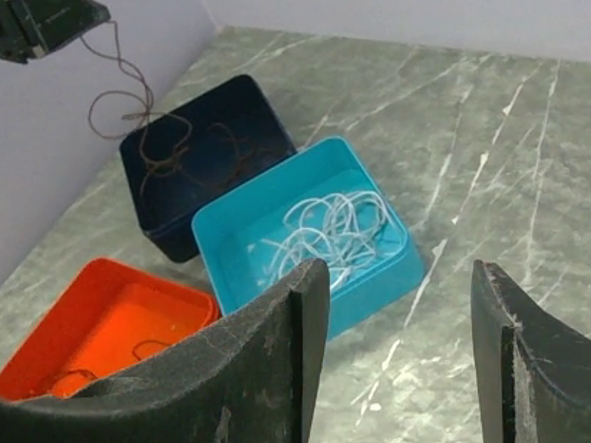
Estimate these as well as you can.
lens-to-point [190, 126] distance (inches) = 32.7
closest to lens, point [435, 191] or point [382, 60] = point [435, 191]
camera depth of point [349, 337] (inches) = 23.1
